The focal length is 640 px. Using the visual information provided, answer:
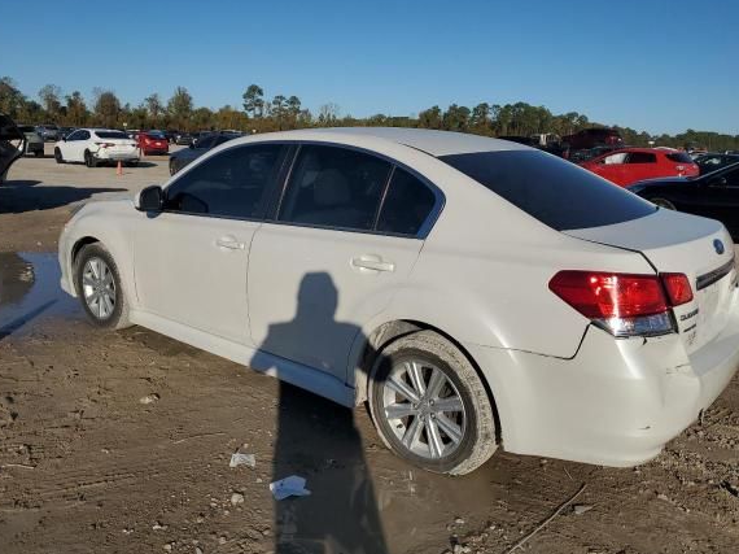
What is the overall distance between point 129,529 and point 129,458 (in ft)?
2.07

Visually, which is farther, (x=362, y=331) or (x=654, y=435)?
(x=362, y=331)

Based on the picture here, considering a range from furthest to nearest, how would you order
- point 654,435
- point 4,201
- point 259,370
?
point 4,201 > point 259,370 > point 654,435

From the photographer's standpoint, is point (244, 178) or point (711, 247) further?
point (244, 178)

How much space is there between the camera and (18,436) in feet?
11.6

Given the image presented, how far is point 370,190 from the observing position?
3.43m

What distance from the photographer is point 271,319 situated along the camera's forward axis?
3.72 m

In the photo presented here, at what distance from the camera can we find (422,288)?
9.87ft

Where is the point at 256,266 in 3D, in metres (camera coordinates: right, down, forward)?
(-0.67, -0.06, 3.76)

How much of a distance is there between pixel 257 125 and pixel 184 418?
2415 inches

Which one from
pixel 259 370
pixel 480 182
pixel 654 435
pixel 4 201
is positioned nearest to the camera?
pixel 654 435

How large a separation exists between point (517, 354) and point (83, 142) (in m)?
26.7

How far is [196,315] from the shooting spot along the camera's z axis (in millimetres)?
4244

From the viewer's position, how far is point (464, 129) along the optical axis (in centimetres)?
5461

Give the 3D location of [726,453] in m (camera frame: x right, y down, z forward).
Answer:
(1.94, 0.96, 3.44)

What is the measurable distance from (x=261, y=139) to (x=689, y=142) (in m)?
79.1

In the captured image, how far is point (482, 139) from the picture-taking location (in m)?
3.98

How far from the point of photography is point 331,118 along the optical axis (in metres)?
57.8

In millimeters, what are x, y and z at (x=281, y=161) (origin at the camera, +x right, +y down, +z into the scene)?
(-534, -706, 3893)

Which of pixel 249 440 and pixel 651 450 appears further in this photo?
pixel 249 440

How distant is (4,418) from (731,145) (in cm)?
9014

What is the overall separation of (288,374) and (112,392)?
1.27m

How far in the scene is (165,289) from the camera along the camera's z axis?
4.45 metres
